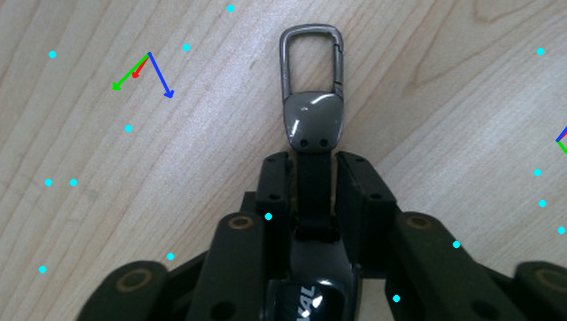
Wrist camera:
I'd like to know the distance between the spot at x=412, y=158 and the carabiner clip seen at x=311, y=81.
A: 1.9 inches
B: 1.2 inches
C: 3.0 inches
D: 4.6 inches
A
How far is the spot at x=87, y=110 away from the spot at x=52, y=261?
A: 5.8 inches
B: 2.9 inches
B
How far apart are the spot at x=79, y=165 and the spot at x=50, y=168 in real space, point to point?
0.5 inches
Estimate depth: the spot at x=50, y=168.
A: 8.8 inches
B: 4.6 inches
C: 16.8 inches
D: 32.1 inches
B
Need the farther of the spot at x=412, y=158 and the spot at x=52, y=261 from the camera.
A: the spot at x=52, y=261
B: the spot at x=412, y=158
A
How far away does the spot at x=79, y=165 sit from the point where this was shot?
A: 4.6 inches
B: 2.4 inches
A
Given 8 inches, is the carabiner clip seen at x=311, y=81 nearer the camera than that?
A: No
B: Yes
B
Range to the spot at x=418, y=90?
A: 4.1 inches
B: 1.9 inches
A
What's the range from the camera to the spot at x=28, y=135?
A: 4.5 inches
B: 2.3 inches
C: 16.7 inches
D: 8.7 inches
A
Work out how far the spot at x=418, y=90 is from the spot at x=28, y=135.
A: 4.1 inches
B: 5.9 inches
B
